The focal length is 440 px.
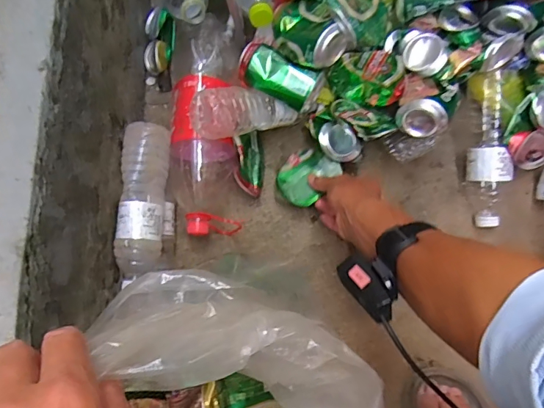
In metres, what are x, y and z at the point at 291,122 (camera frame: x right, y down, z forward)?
(0.028, -0.120, 0.645)

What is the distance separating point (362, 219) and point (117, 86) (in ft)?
1.179

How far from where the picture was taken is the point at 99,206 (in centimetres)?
51.7

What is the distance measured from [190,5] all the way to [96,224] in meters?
0.321

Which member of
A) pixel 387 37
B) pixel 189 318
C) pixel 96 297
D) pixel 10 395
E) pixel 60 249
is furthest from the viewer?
pixel 387 37

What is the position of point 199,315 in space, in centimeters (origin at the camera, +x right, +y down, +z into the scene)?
(-4.9, 7.6, 29.6)

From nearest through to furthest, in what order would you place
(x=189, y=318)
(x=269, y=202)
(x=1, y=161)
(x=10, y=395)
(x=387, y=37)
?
(x=10, y=395) < (x=189, y=318) < (x=1, y=161) < (x=387, y=37) < (x=269, y=202)

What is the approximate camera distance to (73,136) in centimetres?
44.0

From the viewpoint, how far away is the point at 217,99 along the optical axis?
547 mm

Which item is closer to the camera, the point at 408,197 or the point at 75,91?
the point at 75,91

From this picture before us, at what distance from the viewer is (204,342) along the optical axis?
0.936 feet

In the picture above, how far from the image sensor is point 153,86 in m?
0.719

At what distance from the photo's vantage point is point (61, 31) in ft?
1.329

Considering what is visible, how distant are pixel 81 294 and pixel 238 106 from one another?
29.6 centimetres

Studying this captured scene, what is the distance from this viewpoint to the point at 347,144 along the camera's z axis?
0.651m

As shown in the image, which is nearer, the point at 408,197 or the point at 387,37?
the point at 387,37

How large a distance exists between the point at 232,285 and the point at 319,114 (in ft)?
1.189

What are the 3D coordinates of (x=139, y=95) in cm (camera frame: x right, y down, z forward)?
(-20.8, -17.2, 68.6)

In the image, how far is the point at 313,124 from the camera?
670mm

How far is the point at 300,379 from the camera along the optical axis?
1.064 ft

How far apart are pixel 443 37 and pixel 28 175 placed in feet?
1.751

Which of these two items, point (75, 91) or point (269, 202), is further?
point (269, 202)

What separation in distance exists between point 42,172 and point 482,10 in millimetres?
606
